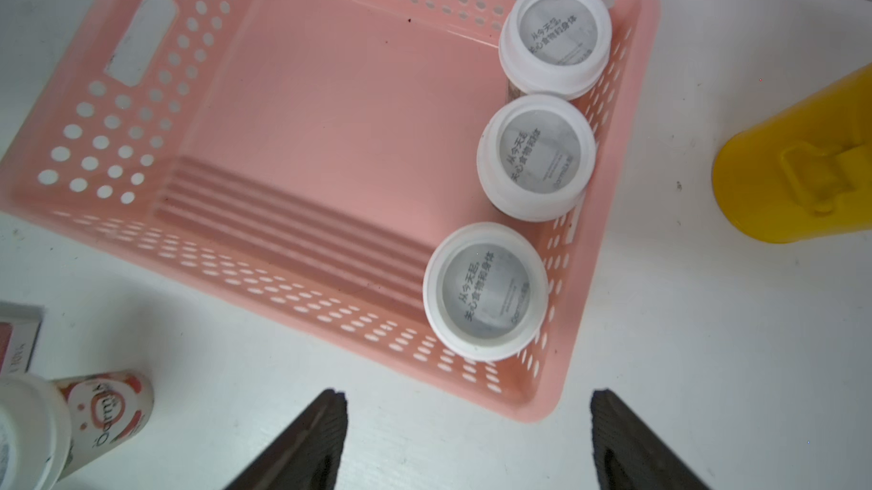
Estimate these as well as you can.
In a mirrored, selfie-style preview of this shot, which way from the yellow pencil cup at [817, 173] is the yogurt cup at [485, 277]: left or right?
right
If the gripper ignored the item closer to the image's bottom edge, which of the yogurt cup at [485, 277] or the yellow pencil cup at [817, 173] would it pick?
the yellow pencil cup
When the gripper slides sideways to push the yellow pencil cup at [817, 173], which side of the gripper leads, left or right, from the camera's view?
right
